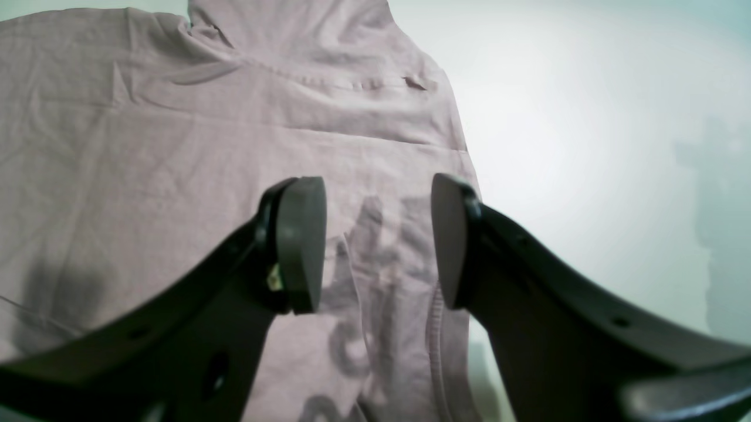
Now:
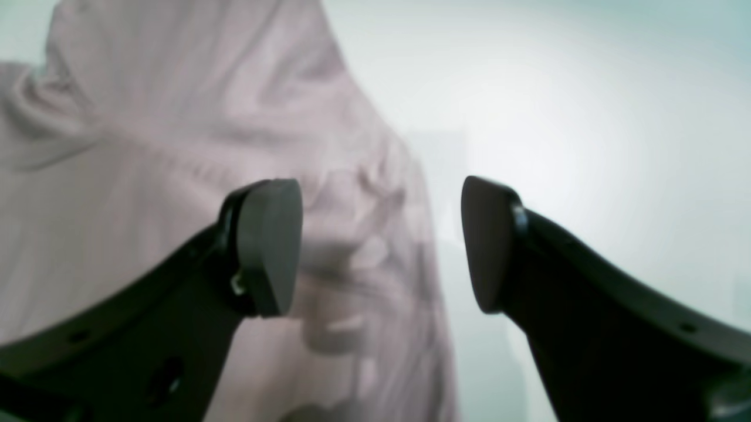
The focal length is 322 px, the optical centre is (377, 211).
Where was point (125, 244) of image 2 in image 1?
[261, 126]
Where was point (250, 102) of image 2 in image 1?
[334, 40]
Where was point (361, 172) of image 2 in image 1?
[408, 77]
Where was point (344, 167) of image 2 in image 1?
[397, 75]
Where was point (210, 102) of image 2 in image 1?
[309, 40]
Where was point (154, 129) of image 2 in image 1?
[274, 57]
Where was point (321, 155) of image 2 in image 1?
[382, 69]
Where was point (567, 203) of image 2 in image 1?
[544, 93]
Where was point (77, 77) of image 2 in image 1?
[224, 28]
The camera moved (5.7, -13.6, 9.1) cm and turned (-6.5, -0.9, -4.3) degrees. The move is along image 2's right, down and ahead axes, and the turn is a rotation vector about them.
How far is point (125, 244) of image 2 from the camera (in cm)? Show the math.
Match in image 1: (261, 126)
Lens distortion: small
Without the rotation = (261, 126) rotated by (6.5, 0.9, 4.3) degrees = (271, 77)
Disparity in y = 77 − 244 = -167 px
Pixels from centre = 77 − 211 = -134 px
Depth = (focal length × move down − pixels from centre × move ahead) / disparity = (322 × (-13.6) − (-134) × 9.1) / (-167) = (-4379.2 − (-1219.4)) / (-167) = -3159.8 / (-167) = 18.9 cm
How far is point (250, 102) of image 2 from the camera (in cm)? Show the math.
Match in image 1: (334, 40)
Lens distortion: small
Without the rotation = (334, 40) rotated by (6.5, 0.9, 4.3) degrees = (352, -13)
Disparity in y = -13 − 102 = -115 px
Pixels from centre = -13 − 211 = -224 px
Depth = (focal length × move down − pixels from centre × move ahead) / disparity = (322 × (-13.6) − (-224) × 9.1) / (-115) = (-4379.2 − (-2038.4)) / (-115) = -2340.8 / (-115) = 20.4 cm
